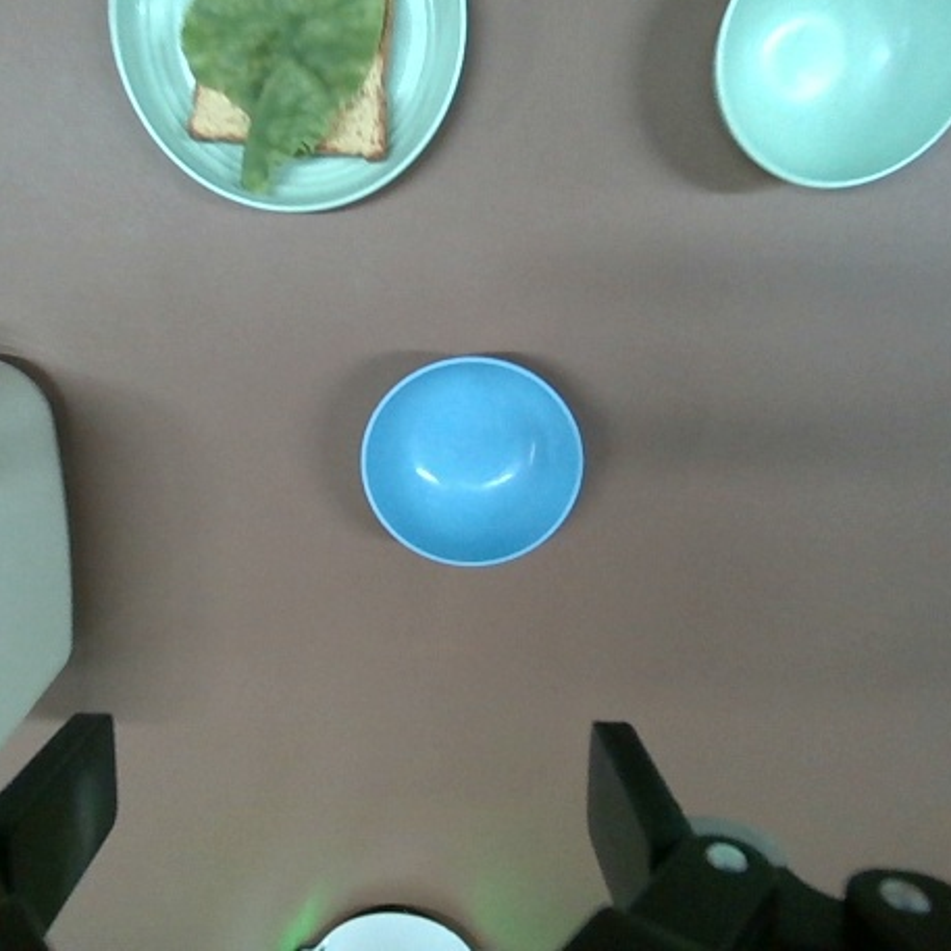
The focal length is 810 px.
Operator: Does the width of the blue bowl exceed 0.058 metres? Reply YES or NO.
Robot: YES
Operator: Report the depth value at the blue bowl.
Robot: 0.54 metres
